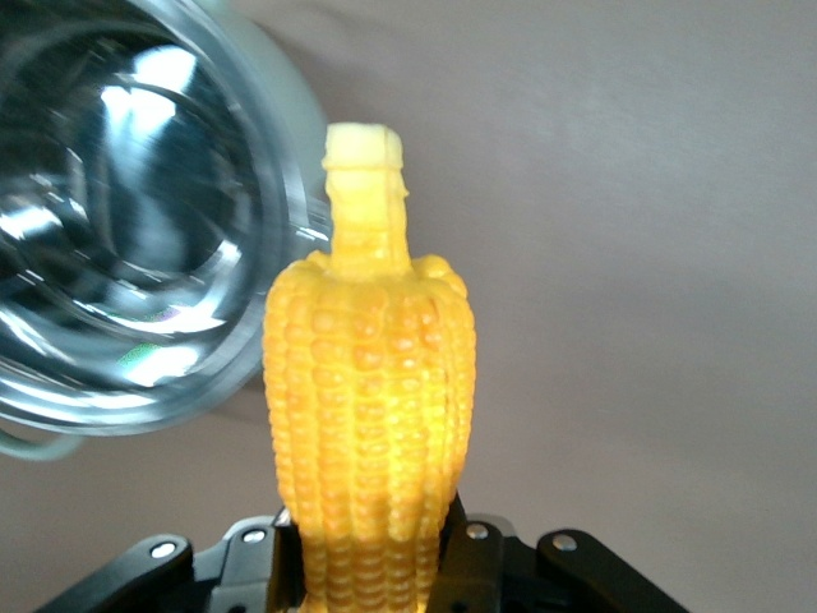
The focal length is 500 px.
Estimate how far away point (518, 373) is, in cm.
40.4
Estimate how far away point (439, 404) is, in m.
0.111
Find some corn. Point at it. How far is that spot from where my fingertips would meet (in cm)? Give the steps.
Where the fingertips would meet: at (379, 488), depth ≈ 16.4 cm
Corn: at (369, 422), depth ≈ 10.8 cm
Ahead = object depth - fingertip depth = 10.8 - 16.4 = -5.6 cm
Right of the fingertips ≈ 0.2 cm
Down from the fingertips ≈ -3.5 cm
Distance = √(ahead² + right² + down²) = √((-5.6)² + 0.2² + (-3.5)²) = 6.6 cm
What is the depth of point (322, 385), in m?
0.107
